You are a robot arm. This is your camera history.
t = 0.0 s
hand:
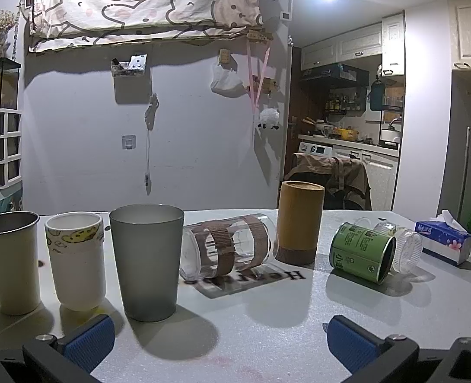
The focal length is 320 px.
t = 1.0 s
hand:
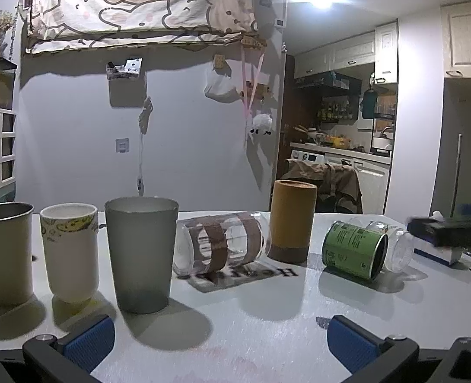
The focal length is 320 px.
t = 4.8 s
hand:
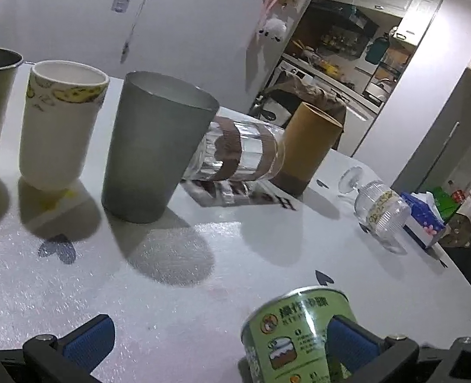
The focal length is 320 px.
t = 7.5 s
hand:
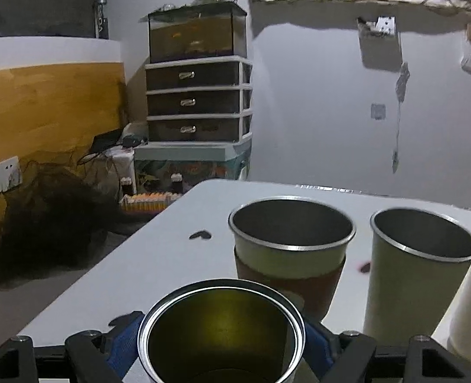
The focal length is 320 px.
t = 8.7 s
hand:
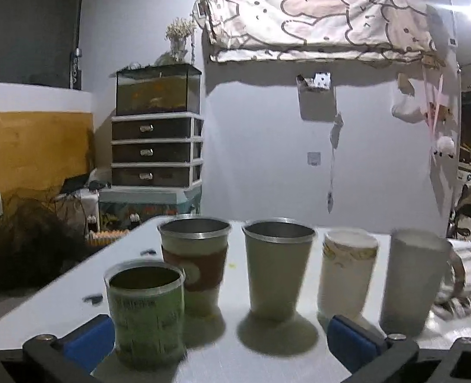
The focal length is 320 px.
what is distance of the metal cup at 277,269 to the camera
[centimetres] About 33.2 centimetres
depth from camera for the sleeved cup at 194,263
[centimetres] About 33.4 centimetres
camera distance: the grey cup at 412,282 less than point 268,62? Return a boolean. True
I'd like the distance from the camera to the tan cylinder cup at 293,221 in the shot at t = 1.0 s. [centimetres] About 48.7 centimetres
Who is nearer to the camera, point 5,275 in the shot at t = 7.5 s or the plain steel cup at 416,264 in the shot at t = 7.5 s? The plain steel cup at 416,264 in the shot at t = 7.5 s
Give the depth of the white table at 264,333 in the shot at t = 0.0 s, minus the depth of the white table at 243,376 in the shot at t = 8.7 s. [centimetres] 5.4 centimetres
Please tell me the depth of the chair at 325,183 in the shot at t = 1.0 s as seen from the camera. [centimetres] About 149.7 centimetres
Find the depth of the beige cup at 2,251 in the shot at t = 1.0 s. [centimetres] About 26.3 centimetres
